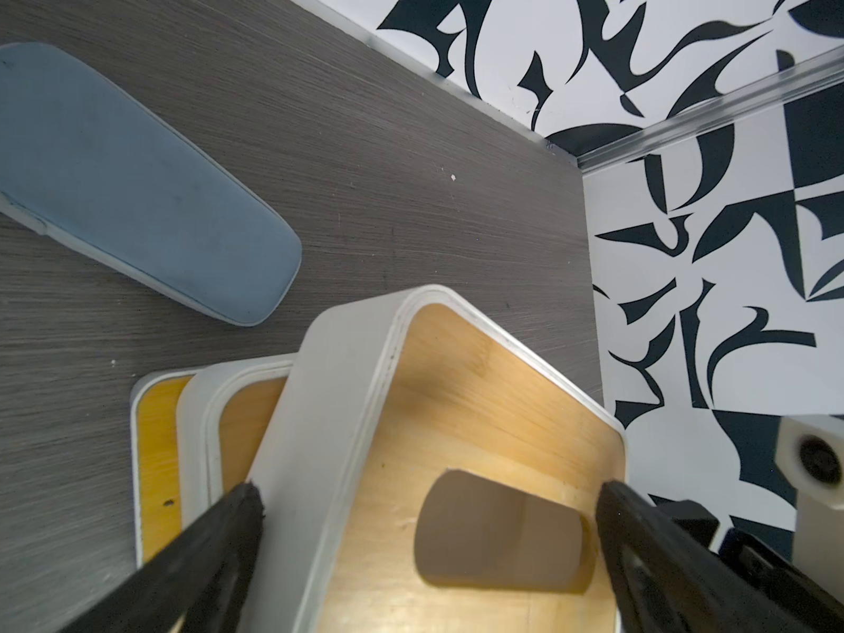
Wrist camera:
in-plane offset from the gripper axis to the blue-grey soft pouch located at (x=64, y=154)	18.4 cm left; 7.1 cm up
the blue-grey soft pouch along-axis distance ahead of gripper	13.1 cm
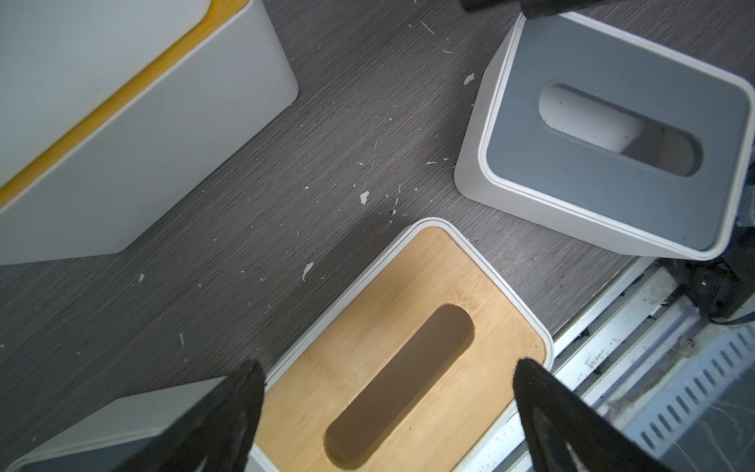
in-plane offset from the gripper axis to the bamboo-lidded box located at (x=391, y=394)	0.4 cm right; 6.7 cm down
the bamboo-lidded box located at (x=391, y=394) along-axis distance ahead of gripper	3.7 cm
